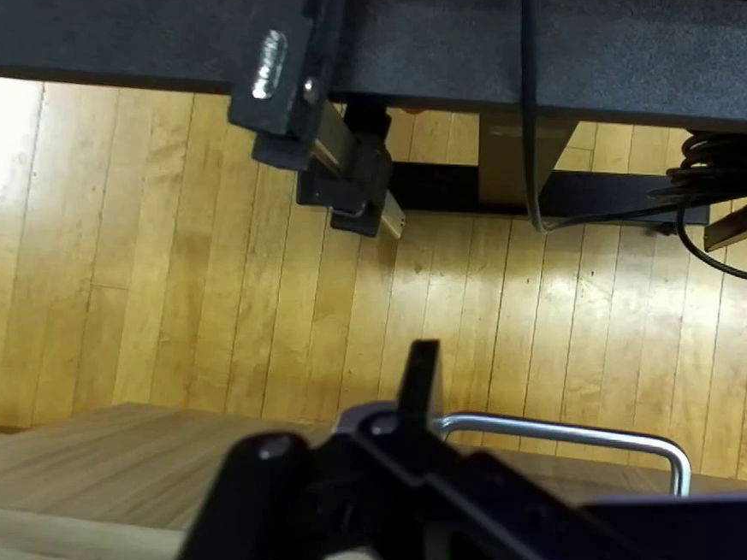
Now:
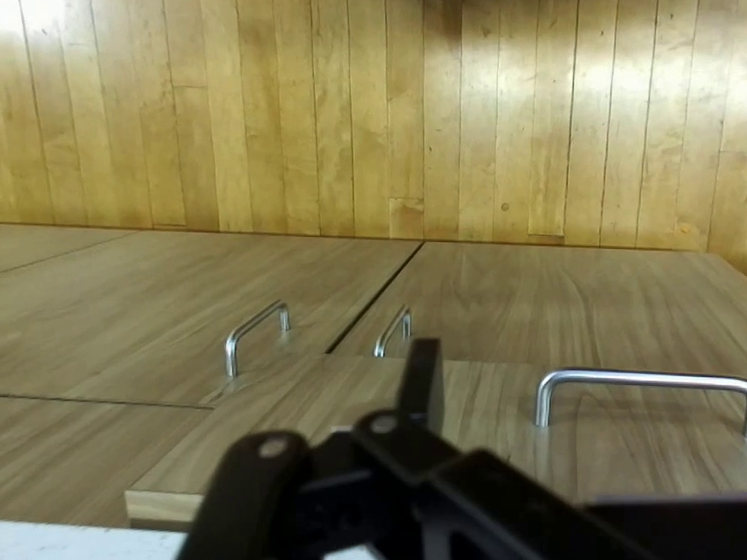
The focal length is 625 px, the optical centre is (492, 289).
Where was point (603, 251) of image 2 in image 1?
hidden
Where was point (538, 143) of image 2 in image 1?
[459, 377]
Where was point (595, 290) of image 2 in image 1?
hidden
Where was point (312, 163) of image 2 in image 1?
[224, 375]
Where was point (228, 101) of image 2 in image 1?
[146, 305]
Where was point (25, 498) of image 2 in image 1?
out of view
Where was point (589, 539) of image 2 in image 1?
on the gripper
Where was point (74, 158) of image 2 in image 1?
out of view
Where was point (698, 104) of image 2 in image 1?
[616, 356]
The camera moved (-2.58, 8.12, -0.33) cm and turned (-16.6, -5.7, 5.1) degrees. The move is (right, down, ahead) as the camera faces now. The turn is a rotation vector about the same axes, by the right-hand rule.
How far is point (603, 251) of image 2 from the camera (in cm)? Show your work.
Same point in image 1: hidden, so can't triangulate
Estimated depth ≈ 94.7 cm
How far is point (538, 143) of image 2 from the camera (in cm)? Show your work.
Same point in image 1: (459, 377)
Lens distortion: small
Corrected for the turn = (459, 377) rotated by (16.6, 5.7, -5.1) degrees = (521, 195)
Shift in y = 195 - 143 = 52 px
Pixels from centre = 195 - 289 = -94 px
Depth = (focal length * move down - pixels from centre * move ahead) / shift = (625 * 8.12 - (-94) * (-0.33)) / 52 = (5075 - 31.02) / 52 = 5043.98 / 52 = 97.0 cm
